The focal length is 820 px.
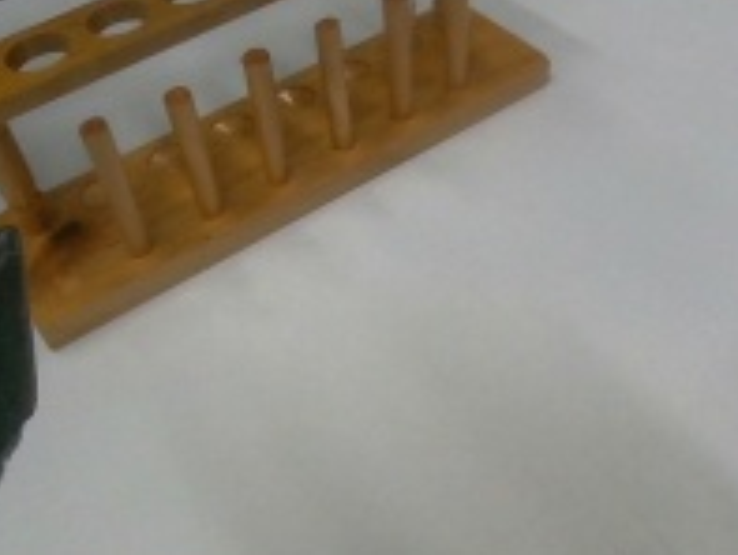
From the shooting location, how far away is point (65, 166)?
362 mm

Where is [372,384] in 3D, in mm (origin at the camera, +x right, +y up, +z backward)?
(1, -35, -275)

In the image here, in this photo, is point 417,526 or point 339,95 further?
point 339,95

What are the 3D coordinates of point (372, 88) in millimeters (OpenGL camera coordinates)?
(1, 83, -351)

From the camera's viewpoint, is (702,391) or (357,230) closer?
(702,391)

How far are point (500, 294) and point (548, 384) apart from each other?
0.040m

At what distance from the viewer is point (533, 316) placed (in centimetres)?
28.8

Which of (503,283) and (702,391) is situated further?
(503,283)

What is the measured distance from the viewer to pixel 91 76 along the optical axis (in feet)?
0.874

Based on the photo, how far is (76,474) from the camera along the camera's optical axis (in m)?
0.262

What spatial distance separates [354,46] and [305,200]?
0.315 ft

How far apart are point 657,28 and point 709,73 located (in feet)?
0.130

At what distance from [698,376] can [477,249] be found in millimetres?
88

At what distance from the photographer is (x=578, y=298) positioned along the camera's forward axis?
291 millimetres

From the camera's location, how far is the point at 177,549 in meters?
0.244

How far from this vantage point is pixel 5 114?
0.842 feet

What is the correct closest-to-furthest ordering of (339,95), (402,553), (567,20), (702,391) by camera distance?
1. (402,553)
2. (702,391)
3. (339,95)
4. (567,20)

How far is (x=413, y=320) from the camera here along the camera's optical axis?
0.291 metres

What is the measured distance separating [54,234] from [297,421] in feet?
0.409

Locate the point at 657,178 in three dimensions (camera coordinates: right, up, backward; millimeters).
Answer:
(115, 40, -326)

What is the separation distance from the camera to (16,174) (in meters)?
0.289

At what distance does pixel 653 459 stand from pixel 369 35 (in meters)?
0.251

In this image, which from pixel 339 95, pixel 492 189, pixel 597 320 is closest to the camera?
pixel 597 320
